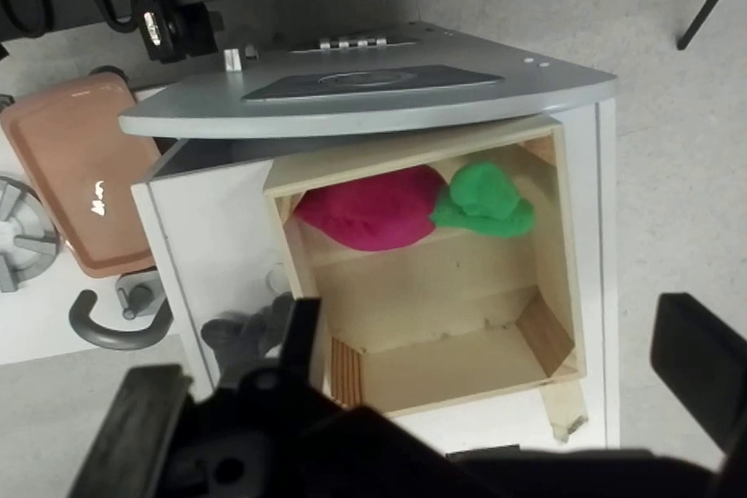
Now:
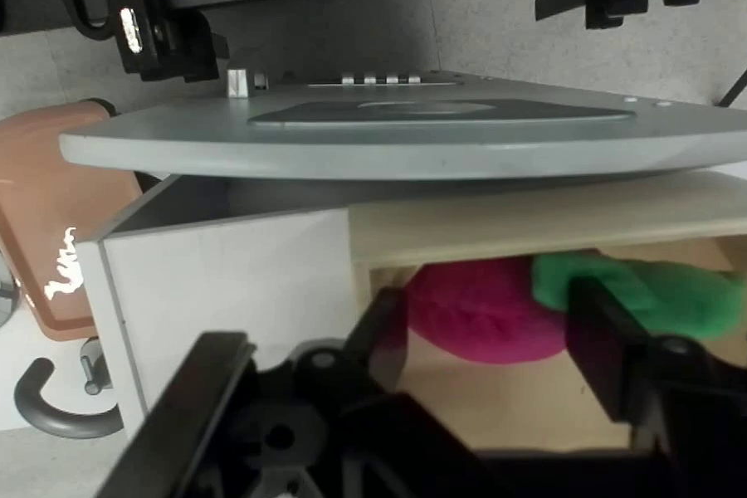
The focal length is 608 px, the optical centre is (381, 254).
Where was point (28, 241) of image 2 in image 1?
[65, 195]
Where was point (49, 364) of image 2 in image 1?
[93, 294]
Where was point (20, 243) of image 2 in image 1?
[58, 196]
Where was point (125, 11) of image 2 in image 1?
[147, 14]
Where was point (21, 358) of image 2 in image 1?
[68, 291]
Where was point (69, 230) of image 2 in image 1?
[98, 183]
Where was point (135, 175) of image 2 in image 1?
[154, 138]
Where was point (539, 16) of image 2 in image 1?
out of view
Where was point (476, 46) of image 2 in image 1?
out of view
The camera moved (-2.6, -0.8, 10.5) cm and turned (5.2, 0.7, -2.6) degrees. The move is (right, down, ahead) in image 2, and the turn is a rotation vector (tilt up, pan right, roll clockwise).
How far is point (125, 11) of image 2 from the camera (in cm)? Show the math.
Match in image 1: (147, 14)
Lens distortion: small
Without the rotation = (147, 14) rotated by (-5.2, -0.7, 2.6) degrees = (156, 65)
Parallax in y = 65 - 11 = 54 px
Pixels from centre = 65 - 254 = -189 px
Depth = (focal length × move down - pixels from centre × move ahead) / parallax = (608 × (-0.8) - (-189) × 10.5) / 54 = (-486.4 - (-1984.5)) / 54 = 1498.1 / 54 = 27.7 cm
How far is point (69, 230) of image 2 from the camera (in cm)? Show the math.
Match in image 1: (98, 183)
Lens distortion: small
Without the rotation = (98, 183) rotated by (-5.2, -0.7, 2.6) degrees = (93, 225)
Parallax in x = 93 - 69 = 24 px
Pixels from centre = 93 - 381 = -288 px
Depth = (focal length × move right - pixels from centre × move ahead) / parallax = (608 × (-2.6) - (-288) × 10.5) / 24 = (-1580.8 - (-3024)) / 24 = 1443.2 / 24 = 60.1 cm
